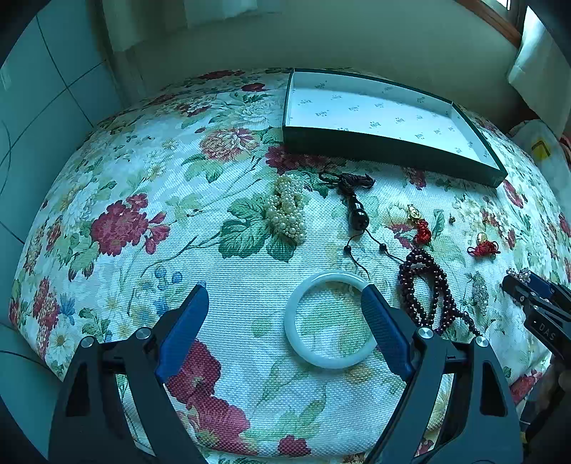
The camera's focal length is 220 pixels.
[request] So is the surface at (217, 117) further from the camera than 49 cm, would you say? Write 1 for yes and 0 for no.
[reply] 0
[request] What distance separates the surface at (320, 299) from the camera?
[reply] 15.1 cm.
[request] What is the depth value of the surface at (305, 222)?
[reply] 18.4 cm.
